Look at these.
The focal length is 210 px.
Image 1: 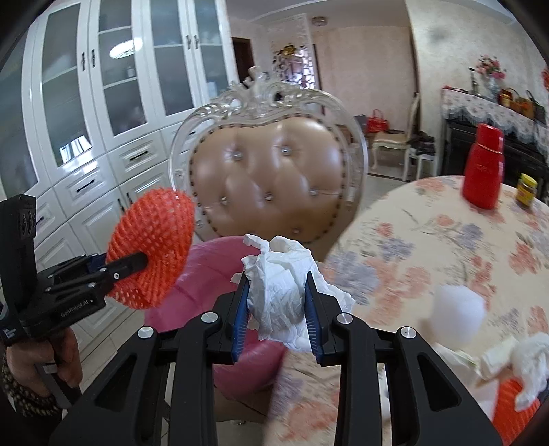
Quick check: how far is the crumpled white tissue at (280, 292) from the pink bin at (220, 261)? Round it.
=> 0.31 metres
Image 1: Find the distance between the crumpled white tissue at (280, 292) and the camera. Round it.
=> 0.10 metres
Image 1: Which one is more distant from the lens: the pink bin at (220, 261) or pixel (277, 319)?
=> the pink bin at (220, 261)
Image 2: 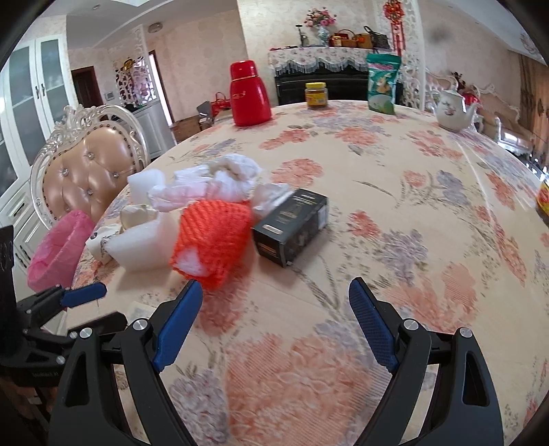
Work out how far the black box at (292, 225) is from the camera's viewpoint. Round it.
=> 0.20 metres
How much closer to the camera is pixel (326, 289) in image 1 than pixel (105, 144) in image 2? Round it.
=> 0.39 metres
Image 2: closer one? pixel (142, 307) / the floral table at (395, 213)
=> pixel (142, 307)
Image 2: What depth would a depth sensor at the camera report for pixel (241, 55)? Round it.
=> 2.86 metres
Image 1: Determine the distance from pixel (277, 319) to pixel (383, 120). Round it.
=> 4.04 metres
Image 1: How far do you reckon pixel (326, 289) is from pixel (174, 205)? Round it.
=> 0.15 metres
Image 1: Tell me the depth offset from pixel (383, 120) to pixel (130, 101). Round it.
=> -2.22 metres
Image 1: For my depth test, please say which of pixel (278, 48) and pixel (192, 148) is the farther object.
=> pixel (278, 48)
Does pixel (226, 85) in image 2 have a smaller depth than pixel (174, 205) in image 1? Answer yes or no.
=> no
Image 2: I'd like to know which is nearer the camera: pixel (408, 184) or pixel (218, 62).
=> pixel (408, 184)
